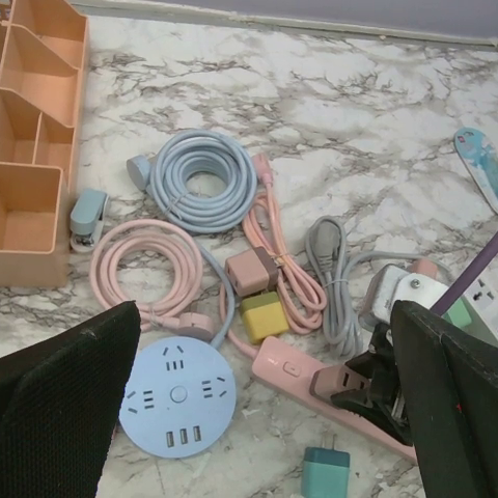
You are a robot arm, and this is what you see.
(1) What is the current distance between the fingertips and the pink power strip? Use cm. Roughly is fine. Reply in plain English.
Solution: The pink power strip lies roughly 32 centimetres from the fingertips.
